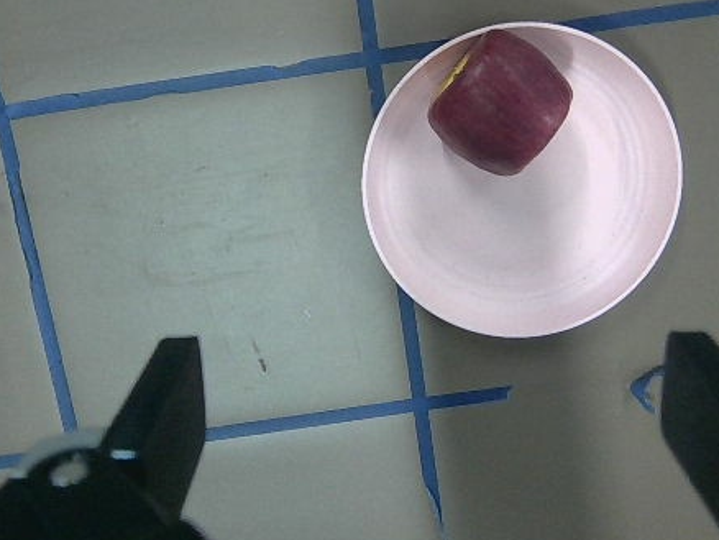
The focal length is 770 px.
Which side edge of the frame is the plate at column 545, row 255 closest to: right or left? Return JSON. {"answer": "right"}
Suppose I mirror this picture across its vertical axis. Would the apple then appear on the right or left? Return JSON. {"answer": "left"}
